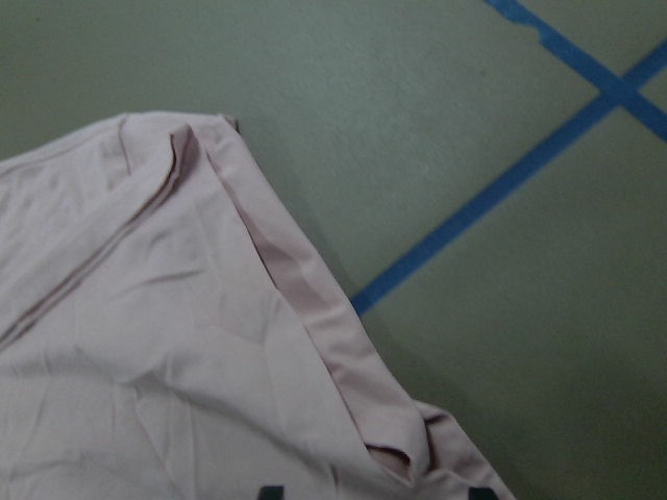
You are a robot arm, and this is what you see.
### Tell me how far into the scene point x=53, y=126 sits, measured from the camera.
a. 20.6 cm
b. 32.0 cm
b

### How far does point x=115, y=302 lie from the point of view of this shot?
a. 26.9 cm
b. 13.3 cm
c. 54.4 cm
a

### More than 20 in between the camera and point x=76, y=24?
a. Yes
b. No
b

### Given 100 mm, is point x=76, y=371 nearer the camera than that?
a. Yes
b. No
b

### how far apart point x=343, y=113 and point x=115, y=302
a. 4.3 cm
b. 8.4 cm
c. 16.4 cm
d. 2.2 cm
c

